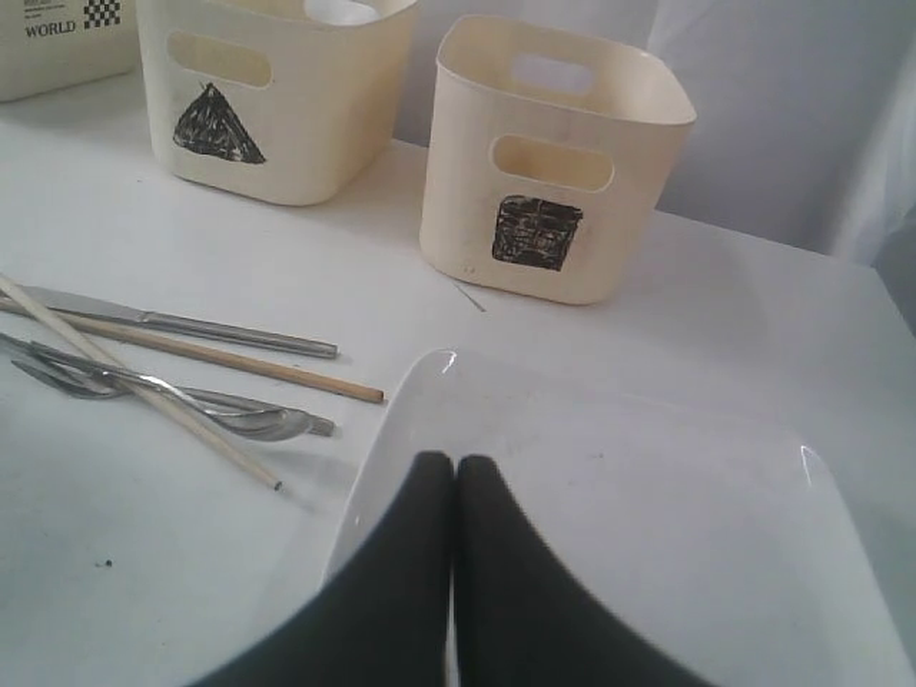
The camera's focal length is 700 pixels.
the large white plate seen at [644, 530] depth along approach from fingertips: 0.190 m
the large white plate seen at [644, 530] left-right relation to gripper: Right
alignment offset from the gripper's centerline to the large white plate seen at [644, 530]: 0.096 m right, 0.152 m down
